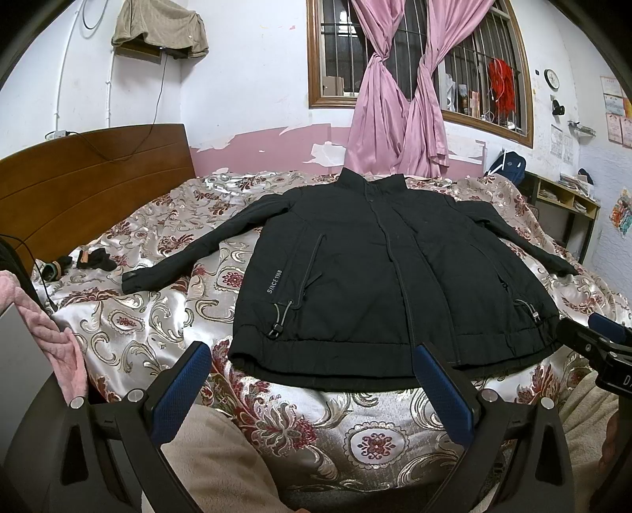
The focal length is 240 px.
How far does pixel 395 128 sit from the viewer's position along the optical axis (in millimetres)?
1215

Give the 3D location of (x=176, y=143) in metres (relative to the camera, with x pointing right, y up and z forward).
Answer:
(-0.837, 0.813, 1.170)

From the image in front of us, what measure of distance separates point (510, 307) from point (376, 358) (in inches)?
8.63

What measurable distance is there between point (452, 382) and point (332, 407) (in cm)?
17.9

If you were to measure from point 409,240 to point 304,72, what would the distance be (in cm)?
142.8

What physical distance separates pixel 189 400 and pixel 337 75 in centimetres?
173.8

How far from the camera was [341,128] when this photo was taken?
1301 mm

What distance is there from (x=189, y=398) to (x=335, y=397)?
180mm

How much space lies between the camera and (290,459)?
19.4 cm

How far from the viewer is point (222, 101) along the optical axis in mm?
1223

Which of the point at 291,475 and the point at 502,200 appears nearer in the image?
the point at 291,475

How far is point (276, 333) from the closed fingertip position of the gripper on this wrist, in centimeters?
12.8

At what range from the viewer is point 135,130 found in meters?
0.81

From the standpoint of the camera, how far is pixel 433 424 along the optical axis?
202mm

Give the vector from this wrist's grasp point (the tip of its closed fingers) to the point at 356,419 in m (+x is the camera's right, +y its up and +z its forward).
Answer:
(0.045, -0.113, 0.083)

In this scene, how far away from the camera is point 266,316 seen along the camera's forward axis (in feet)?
0.85

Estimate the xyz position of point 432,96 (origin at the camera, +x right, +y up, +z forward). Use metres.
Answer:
(0.752, 1.114, 1.070)

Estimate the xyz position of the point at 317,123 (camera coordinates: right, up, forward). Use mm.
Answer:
(36, 934, 1298)

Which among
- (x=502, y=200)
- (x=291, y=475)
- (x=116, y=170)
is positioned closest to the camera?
(x=291, y=475)

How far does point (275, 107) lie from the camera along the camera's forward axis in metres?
1.26

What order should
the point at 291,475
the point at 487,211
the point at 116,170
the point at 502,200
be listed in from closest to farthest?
the point at 291,475 → the point at 487,211 → the point at 116,170 → the point at 502,200

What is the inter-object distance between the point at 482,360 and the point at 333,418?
0.18m

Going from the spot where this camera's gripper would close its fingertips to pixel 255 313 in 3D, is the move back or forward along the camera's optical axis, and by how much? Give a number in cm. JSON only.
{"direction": "forward", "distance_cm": 12.9}

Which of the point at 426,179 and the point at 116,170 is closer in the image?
the point at 116,170

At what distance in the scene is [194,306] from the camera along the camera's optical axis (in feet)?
0.97

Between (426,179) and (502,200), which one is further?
(426,179)

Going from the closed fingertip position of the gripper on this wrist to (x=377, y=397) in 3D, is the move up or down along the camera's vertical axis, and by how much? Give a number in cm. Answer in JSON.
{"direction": "down", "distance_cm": 9.5}
